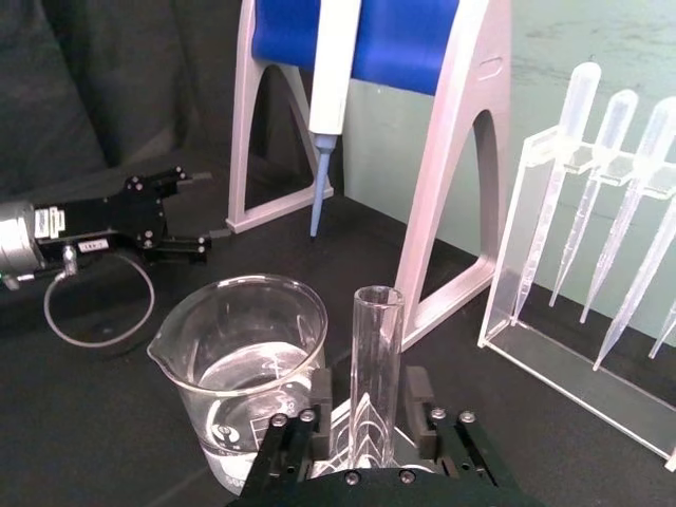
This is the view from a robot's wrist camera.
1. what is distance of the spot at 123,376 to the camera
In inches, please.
14.3
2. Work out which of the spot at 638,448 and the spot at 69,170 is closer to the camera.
spot at 638,448
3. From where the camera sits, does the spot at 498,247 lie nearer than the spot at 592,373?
No.
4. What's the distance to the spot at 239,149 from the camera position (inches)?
19.9
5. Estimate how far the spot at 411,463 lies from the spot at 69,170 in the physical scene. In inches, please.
27.6
